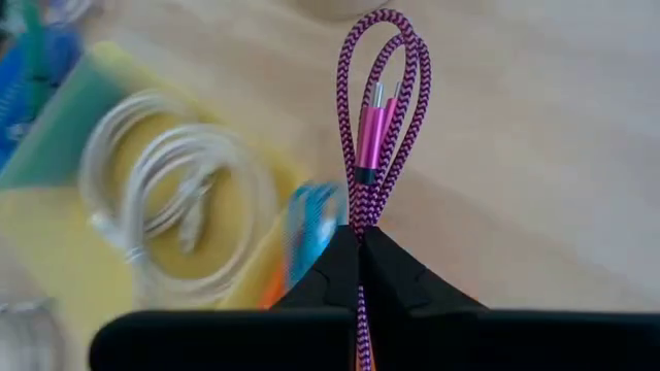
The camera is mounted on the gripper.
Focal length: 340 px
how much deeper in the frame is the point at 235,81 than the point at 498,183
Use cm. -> About 8.8 centimetres.
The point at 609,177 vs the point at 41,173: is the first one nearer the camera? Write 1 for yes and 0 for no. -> 1
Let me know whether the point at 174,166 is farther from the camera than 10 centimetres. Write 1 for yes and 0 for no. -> 1
